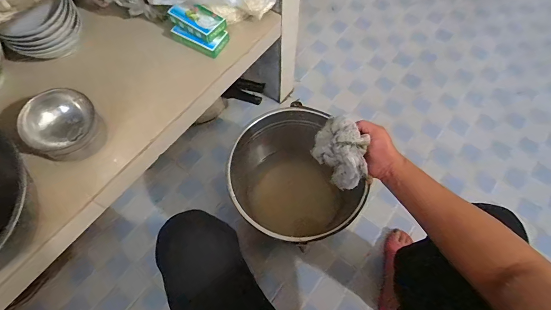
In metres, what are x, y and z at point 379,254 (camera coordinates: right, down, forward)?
(0.305, 0.291, 0.904)

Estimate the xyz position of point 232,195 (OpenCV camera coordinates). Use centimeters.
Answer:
(-9.4, 8.9, 67.6)

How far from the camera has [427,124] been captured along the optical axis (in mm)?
1156

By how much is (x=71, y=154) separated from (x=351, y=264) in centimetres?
77.3

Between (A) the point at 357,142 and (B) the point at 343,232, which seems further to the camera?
(B) the point at 343,232

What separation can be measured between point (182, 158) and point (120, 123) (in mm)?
363

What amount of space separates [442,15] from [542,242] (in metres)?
0.92

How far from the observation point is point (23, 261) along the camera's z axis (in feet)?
1.74

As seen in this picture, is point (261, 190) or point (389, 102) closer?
point (261, 190)

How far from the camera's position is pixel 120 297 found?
2.864 ft

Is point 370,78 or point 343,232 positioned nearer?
point 343,232

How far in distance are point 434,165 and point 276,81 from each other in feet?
2.07

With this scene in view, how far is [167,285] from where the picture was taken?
49.2 centimetres

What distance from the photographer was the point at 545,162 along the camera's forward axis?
1092 mm

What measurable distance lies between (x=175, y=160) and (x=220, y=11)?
0.51 meters

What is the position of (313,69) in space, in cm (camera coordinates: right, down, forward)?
(14.7, -33.4, 119.5)

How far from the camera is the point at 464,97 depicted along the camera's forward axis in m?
1.19

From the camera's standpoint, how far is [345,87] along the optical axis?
3.925 ft

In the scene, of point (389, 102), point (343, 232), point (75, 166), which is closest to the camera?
point (75, 166)

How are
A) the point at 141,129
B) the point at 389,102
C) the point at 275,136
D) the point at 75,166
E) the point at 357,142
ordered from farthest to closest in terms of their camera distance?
the point at 389,102
the point at 275,136
the point at 141,129
the point at 75,166
the point at 357,142

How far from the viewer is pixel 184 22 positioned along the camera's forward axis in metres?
0.68

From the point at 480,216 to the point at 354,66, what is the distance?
0.86m

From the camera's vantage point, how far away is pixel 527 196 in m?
1.06
